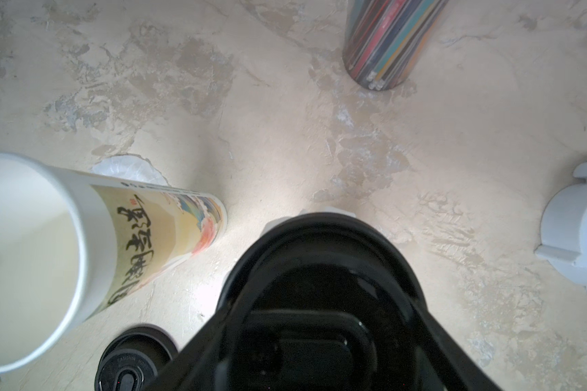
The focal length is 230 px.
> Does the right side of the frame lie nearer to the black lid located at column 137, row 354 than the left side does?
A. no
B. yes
A. no
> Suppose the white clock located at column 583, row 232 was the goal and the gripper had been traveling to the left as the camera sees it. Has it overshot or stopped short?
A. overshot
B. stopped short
A. overshot
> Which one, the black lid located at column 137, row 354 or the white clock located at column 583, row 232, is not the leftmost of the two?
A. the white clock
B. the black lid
A. the white clock
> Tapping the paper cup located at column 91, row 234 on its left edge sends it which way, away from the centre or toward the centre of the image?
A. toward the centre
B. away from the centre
A. toward the centre
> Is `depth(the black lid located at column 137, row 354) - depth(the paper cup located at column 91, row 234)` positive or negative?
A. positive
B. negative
A. positive
